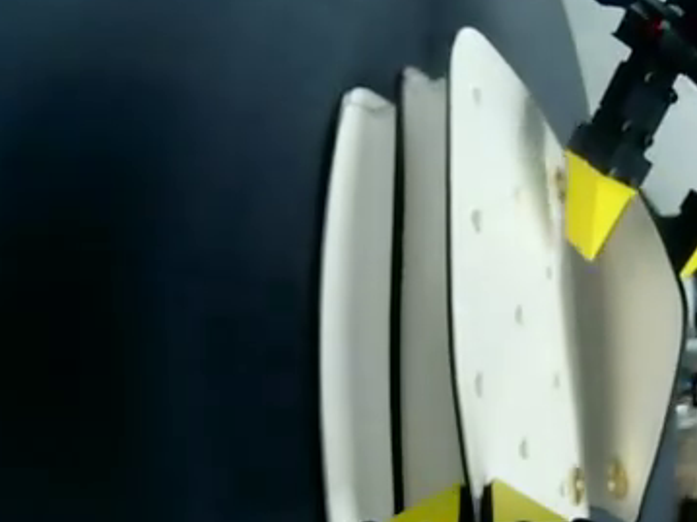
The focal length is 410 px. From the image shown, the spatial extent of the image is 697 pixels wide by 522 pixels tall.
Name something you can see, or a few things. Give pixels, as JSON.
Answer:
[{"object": "bag", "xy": [503, 274]}]

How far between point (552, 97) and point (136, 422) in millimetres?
382

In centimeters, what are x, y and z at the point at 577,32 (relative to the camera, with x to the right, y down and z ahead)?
(26.6, -31.9, 42.2)

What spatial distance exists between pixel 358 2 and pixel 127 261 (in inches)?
6.70

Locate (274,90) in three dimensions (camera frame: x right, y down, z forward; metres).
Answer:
(-0.033, -0.068, 0.154)

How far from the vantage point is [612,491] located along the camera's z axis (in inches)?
5.28

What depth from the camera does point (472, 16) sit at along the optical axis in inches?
10.52

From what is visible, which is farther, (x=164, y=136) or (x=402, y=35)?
(x=402, y=35)

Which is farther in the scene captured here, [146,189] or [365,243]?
[365,243]

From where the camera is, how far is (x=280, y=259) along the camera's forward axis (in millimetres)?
143

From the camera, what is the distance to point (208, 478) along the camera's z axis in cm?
10.9

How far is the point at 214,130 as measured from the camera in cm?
13.6

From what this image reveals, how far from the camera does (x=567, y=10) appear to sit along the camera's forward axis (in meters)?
0.442

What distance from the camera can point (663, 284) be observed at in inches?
5.14

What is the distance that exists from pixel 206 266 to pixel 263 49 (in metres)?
0.092

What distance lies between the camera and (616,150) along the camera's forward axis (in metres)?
0.126

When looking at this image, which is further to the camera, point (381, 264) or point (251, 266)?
point (381, 264)

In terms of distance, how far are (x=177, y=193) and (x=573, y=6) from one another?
570 mm
